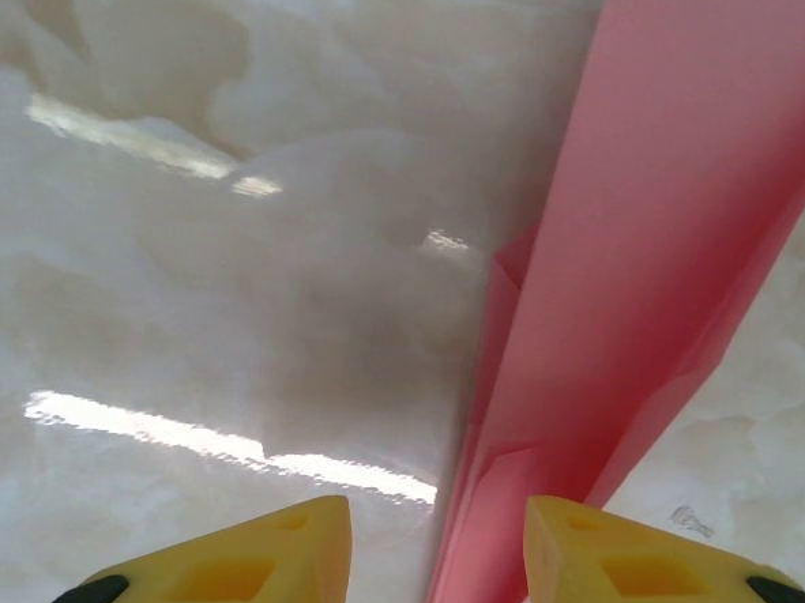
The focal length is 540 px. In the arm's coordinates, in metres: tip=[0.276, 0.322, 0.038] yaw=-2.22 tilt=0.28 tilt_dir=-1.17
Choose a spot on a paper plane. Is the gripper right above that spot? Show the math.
Paper plane: pixel (639, 257)
Where the gripper would land: (419, 443)
Gap right in the picture ≈ 0.050 m
Gap up in the picture ≈ 0.042 m
Picture right, in the arm's axes = (cos(yaw), sin(yaw)) = (cos(-2.22), sin(-2.22)) = (-0.605, -0.797)
Picture up, in the arm's axes = (-sin(yaw), cos(yaw)) = (0.797, -0.605)
Move = gap right · picture right + gap up · picture up = 0.050 · (-0.605, -0.797) + 0.042 · (0.797, -0.605) = (0.003, -0.065) m
Goal = tip + move = (0.276, 0.322) + (0.003, -0.065) = (0.279, 0.257) m
Length of the move = √(0.003² + (-0.065)²) = 0.065 m
Lined up (within 0.02 m)? 0.065 ≥ 0.02, so no
